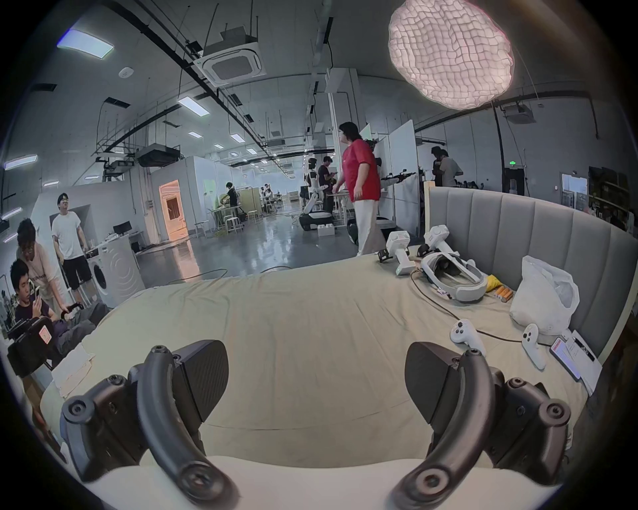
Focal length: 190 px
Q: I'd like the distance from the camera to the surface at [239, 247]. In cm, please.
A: 352.9 centimeters
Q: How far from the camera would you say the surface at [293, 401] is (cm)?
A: 30.8 centimeters
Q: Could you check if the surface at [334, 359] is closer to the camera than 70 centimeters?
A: yes
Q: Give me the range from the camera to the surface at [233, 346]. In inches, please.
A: 18.4 inches
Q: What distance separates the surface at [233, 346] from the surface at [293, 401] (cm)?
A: 25.5 centimeters
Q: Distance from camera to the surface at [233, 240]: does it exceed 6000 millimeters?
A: no
